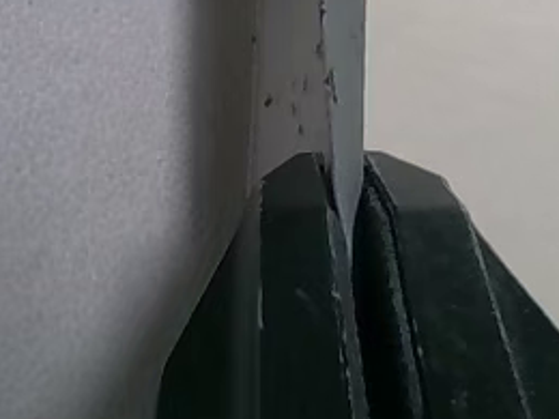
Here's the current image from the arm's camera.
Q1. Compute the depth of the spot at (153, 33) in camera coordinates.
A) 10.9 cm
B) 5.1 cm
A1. A)

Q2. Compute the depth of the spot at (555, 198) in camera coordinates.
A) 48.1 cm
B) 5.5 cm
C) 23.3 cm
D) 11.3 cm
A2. D)

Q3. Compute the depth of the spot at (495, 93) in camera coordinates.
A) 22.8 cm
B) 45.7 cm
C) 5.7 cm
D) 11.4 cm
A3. D)

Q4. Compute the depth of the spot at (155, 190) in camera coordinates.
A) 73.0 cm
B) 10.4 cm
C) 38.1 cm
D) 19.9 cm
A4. B)

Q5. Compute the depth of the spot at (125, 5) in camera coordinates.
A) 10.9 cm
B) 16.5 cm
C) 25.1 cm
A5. A)

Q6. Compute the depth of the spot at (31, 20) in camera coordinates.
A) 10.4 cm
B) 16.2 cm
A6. A)

